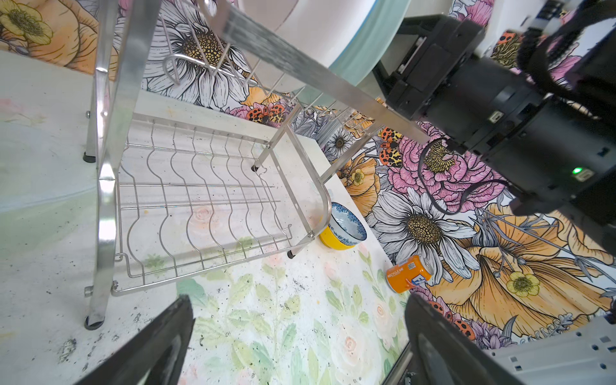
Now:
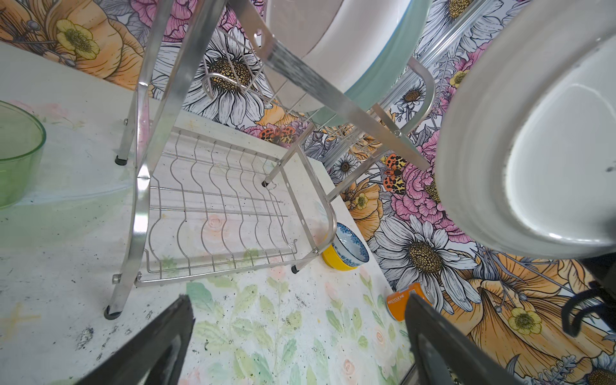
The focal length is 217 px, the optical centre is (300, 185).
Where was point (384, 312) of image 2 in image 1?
[384, 286]
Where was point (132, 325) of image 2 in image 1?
[119, 330]
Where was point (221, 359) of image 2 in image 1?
[218, 352]
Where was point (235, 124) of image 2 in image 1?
[219, 107]
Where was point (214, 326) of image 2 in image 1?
[209, 320]
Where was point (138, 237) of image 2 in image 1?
[104, 245]
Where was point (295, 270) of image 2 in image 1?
[292, 255]
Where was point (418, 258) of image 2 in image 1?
[417, 230]
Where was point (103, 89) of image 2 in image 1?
[63, 78]
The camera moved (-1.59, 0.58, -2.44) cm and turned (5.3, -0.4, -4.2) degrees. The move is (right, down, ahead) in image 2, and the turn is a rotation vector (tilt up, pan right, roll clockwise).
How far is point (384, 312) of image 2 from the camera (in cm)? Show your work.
In image 1: (384, 286)
Lens distortion: small, but non-square pixels can throw off triangulation
Depth by eye ≈ 60.9 cm
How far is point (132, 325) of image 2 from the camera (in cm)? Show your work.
In image 1: (119, 330)
Lens distortion: small, but non-square pixels can throw off triangulation
Depth by eye ≈ 25.7 cm
